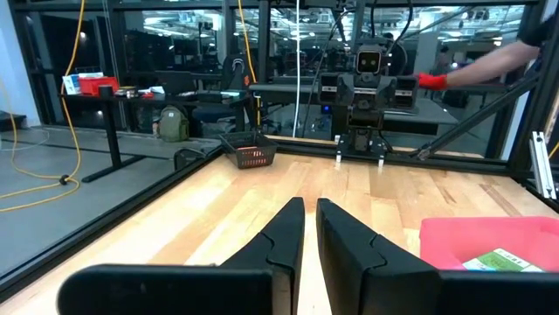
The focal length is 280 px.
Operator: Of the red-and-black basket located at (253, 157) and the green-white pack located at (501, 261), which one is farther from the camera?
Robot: It would be the red-and-black basket.
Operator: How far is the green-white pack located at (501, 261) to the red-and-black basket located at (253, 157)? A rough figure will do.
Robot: Around 50 centimetres, point to point.
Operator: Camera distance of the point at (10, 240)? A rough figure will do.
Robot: 176 centimetres or so.
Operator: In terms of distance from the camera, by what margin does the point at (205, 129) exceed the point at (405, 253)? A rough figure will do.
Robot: The point at (205, 129) is 387 centimetres farther back.
